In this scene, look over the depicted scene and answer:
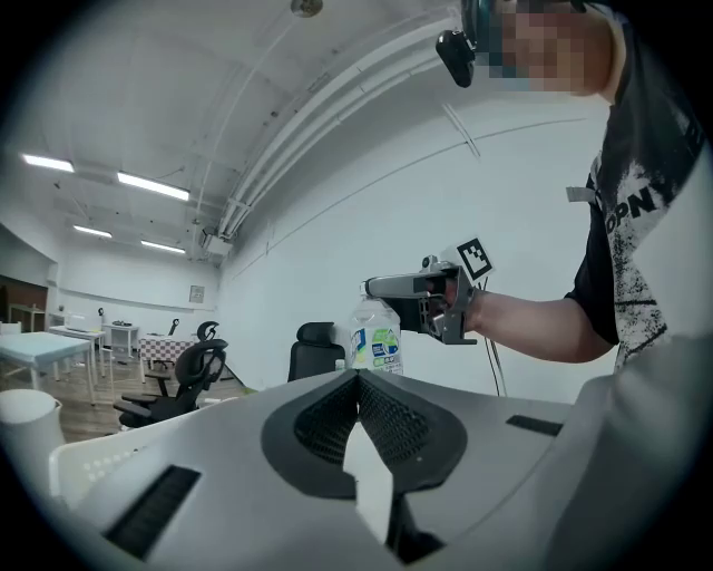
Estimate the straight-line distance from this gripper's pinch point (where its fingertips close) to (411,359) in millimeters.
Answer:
854

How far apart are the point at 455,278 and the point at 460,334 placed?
0.275 ft

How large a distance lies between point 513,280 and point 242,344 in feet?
11.382

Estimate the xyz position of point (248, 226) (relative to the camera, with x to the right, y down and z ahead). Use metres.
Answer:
(-2.339, -1.329, 3.208)

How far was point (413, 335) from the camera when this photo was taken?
0.855m

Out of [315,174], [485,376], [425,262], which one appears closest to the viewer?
[425,262]

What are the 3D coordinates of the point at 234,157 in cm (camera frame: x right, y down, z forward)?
(-193.3, -207.0, 193.3)

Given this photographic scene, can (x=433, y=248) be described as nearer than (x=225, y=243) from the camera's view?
Yes

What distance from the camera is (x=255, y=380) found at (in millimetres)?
2065

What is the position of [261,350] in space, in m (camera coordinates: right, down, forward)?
(-1.265, 0.842, 2.002)

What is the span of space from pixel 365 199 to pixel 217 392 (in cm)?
351.6

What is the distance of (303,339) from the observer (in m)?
1.205

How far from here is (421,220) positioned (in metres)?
0.919

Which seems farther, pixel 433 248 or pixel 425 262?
pixel 433 248

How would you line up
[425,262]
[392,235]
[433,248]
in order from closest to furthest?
[425,262] < [433,248] < [392,235]

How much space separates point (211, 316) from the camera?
176.20 inches

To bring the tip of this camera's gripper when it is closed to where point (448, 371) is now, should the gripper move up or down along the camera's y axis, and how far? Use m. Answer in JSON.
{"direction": "down", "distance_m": 0.359}

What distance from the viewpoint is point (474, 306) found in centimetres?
22.7

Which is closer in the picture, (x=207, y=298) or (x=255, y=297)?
(x=255, y=297)

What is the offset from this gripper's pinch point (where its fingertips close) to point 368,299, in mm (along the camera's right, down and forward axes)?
(8, -37, 116)

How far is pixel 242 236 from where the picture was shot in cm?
342.6

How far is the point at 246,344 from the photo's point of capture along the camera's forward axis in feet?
7.823

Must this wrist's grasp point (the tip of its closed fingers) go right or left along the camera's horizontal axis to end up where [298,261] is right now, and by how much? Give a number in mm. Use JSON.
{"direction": "left", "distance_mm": 606}

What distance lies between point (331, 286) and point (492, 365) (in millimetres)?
1135

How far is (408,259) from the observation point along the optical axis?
0.943m

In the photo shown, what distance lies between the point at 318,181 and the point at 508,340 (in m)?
2.087

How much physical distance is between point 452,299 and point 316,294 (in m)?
1.273
